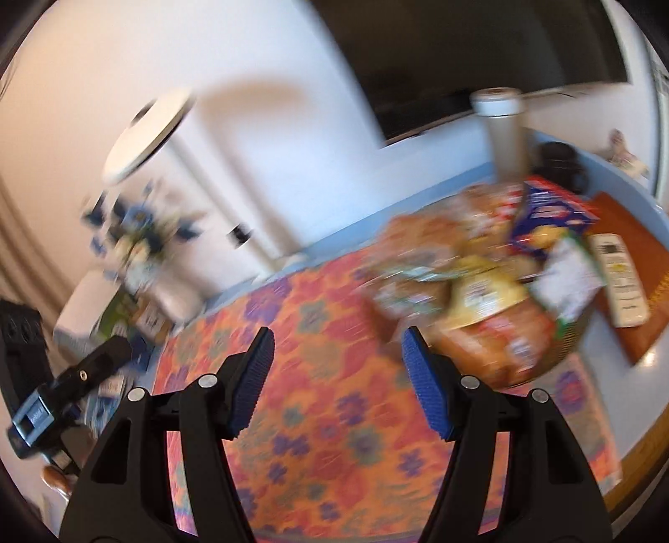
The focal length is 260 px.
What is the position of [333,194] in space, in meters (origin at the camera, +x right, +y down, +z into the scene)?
(-0.005, -0.148, 0.501)

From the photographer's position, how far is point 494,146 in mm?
299

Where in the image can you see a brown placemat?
(644, 334)

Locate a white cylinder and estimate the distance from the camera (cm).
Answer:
[502,125], 26.1 cm

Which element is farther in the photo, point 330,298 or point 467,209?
point 330,298

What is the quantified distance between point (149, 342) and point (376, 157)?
0.77 metres

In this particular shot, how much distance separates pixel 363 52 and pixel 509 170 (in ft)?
0.90

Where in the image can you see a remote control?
[623,284]

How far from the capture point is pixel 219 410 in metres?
0.06

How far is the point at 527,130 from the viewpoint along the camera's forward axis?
1.138 ft

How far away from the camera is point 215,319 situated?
0.51 meters

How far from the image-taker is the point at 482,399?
6.1 centimetres

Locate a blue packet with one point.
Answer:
(552, 213)

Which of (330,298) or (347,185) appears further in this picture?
(347,185)

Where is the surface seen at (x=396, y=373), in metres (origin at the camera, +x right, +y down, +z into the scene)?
(0.069, 0.119, 0.268)

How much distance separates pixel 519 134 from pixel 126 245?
2.440ft

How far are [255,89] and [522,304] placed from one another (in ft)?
1.58

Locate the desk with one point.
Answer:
[652, 372]

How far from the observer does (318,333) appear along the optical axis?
36.6cm

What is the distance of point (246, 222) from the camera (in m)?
0.51

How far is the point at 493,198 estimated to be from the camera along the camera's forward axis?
0.22 m

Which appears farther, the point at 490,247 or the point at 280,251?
the point at 280,251
